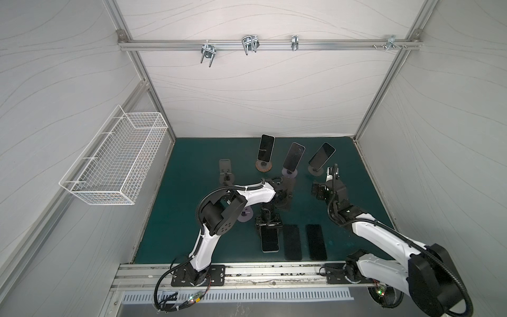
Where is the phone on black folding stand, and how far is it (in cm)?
(317, 248), 81.6 cm
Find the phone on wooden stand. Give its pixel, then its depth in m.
(268, 141), 1.021 m
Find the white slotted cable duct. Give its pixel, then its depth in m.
(263, 295), 0.714 m
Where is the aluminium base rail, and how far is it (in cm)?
(130, 276), 76.3 cm
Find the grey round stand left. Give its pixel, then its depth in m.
(226, 178), 1.058 m
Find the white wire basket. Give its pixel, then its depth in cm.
(113, 166), 70.1 cm
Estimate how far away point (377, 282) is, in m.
0.735
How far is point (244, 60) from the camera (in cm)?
90.3
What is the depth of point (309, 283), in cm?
74.5
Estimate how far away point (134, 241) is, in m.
0.878
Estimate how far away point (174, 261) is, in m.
0.756
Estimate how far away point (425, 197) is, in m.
0.777
